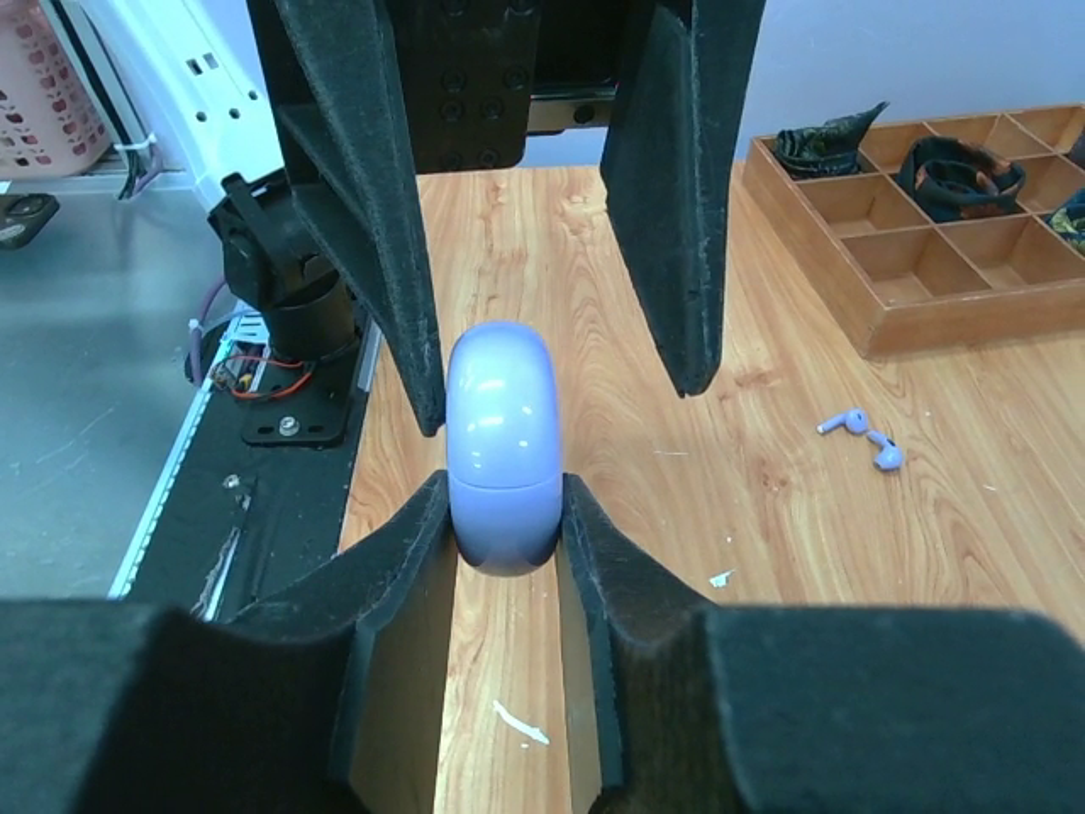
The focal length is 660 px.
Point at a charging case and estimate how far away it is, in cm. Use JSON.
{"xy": [502, 431], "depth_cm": 11.0}
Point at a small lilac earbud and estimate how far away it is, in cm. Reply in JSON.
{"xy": [853, 419], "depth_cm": 44.3}
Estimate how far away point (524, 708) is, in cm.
33.4
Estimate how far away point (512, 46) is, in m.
0.148
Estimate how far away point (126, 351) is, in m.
0.517
